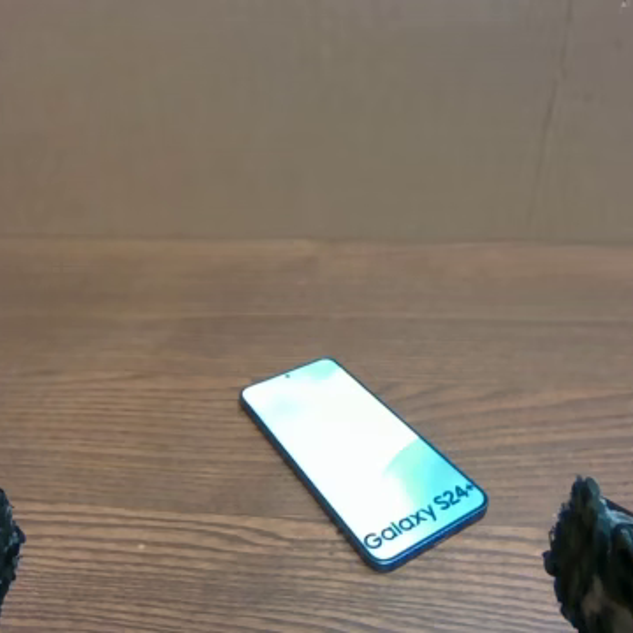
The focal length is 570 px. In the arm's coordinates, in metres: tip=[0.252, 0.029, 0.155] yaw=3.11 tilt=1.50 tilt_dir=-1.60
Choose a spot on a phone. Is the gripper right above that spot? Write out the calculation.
Phone: at (396, 494)
Spot straight below the gripper: below the picture
Offset right in the picture ≈ 0.052 m
Offset up in the picture ≈ 0.153 m
Picture right, in the arm's axes = (cos(yaw), sin(yaw)) = (cos(3.11), sin(3.11)) = (-1.000, 0.032)
Picture up, in the arm's axes = (-sin(yaw), cos(yaw)) = (-0.032, -1.000)
Move = offset right * picture right + offset up * picture up = 0.052 * (-1.000, 0.032) + 0.153 * (-0.032, -1.000) = (-0.057, -0.151) m
New position = tip + move = (0.252, 0.029) + (-0.057, -0.151) = (0.195, -0.122) m
Length of the move = sqrt((-0.057)^2 + (-0.151)^2) = 0.161 m
Lined up (within 0.02 m)? 0.161 >= 0.02, so no
